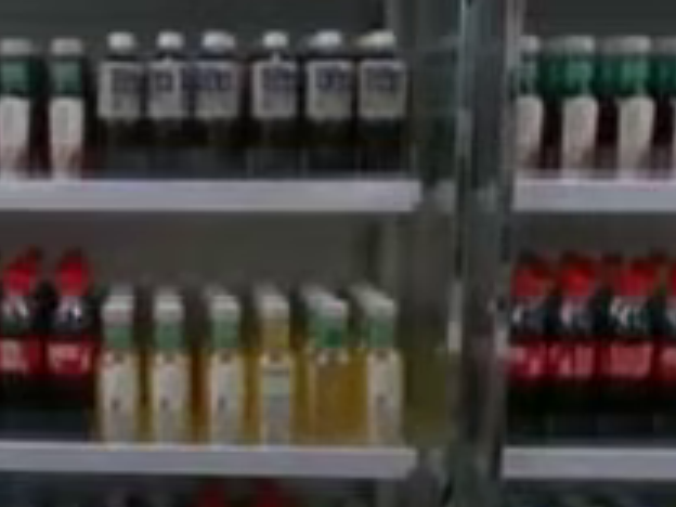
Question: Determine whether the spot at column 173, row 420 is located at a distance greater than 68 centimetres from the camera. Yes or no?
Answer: Yes.

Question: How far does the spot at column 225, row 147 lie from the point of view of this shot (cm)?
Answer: 151

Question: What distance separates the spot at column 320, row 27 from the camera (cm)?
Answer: 177

